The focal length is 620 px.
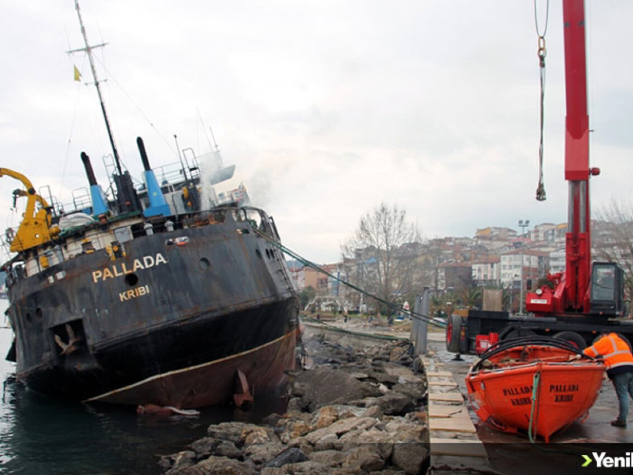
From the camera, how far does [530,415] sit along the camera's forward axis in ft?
27.8

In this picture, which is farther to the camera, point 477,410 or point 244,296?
point 244,296

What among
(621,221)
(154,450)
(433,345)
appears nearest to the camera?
(154,450)

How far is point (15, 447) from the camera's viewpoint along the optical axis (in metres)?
14.3

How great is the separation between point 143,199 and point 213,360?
8.27 meters

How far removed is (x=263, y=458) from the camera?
11.0 metres

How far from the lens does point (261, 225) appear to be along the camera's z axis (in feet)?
70.2

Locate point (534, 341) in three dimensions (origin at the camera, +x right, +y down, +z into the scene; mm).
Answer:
(3396, 1612, 9628)

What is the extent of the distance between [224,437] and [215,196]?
11.7m

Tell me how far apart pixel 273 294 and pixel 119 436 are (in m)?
5.40

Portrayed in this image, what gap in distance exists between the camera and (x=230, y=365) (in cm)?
1651

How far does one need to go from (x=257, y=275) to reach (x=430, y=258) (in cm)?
5812

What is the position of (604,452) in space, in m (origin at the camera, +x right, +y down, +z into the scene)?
(3.66, 2.74, 7.85)

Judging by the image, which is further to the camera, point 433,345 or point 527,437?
point 433,345

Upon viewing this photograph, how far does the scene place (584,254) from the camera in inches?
652

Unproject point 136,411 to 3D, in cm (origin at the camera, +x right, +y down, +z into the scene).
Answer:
(-460, 443, 1601)

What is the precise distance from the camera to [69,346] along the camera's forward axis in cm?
1565

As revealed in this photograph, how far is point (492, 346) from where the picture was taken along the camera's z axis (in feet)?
33.5

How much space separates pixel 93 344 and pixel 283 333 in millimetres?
5717

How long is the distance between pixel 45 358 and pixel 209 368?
4584 millimetres

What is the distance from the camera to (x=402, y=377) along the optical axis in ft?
65.5

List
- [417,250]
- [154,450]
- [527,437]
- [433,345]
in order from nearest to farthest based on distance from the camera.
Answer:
1. [527,437]
2. [154,450]
3. [433,345]
4. [417,250]

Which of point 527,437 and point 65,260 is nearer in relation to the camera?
point 527,437
